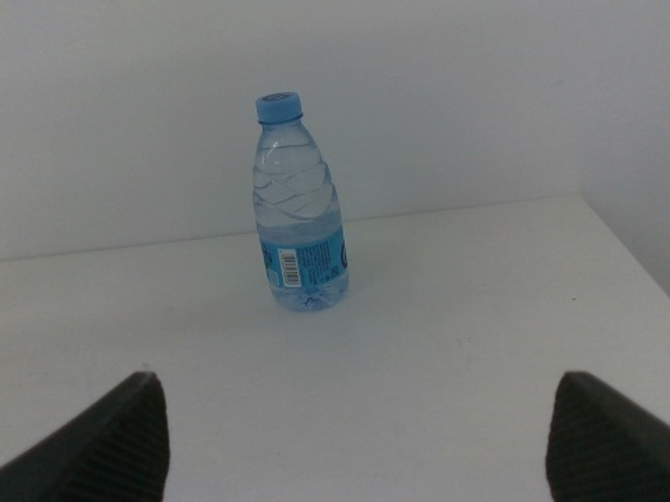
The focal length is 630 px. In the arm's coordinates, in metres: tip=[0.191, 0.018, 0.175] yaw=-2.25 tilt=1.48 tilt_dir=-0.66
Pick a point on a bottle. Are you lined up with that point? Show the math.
Bottle: pixel (295, 194)
Going straight down, the gripper lands: below the picture
Gap right in the picture ≈ -0.039 m
Gap up in the picture ≈ 0.331 m
Picture right, in the arm's axes = (cos(yaw), sin(yaw)) = (cos(-2.25), sin(-2.25)) = (-0.628, -0.778)
Picture up, in the arm's axes = (-sin(yaw), cos(yaw)) = (0.778, -0.628)
Move = gap right × picture right + gap up × picture up = -0.039 × (-0.628, -0.778) + 0.331 × (0.778, -0.628) = (0.282, -0.178) m
Goal = tip + move = (0.191, 0.018) + (0.282, -0.178) = (0.473, -0.160) m
Length of the move = √(0.282² + (-0.178)²) = 0.333 m
Lined up (within 0.02 m)? 0.333 ≥ 0.02, so no
